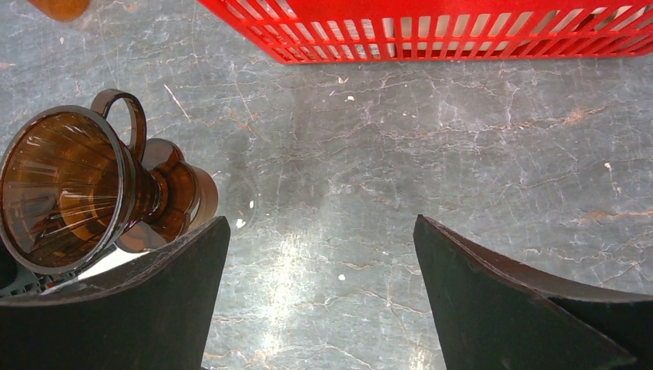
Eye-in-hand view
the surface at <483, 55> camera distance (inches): 13.1
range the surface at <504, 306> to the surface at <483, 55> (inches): 12.8
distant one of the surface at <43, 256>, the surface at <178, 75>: surface at <178, 75>
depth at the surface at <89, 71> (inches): 18.7
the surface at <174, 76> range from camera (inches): 17.4
